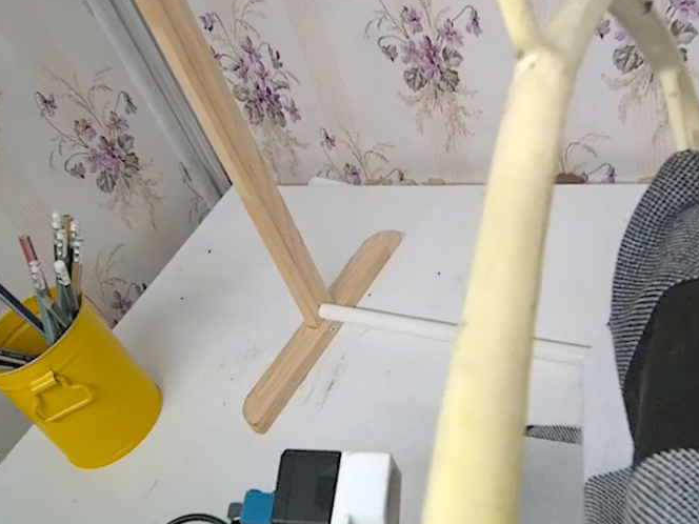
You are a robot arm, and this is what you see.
(1) In three-dimensional space, how far apart are the surface at (198,129) and the surface at (70,363)?
Solution: Roughly 39.9 centimeters
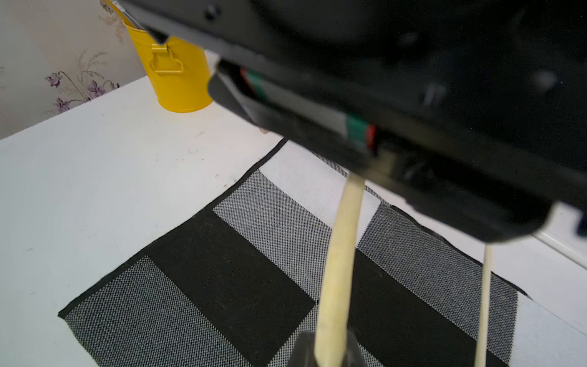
(2) In three-dimensional space, how far apart are the surface at (174,77) and the surface at (144,189)?
Solution: Roughly 15.9 centimeters
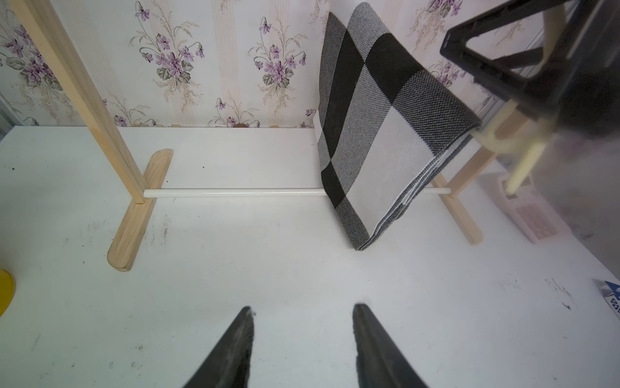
(3) In three-dimensional space, how far apart are the surface at (326,349) and the surface at (427,73)?
Solution: Roughly 30.9 centimeters
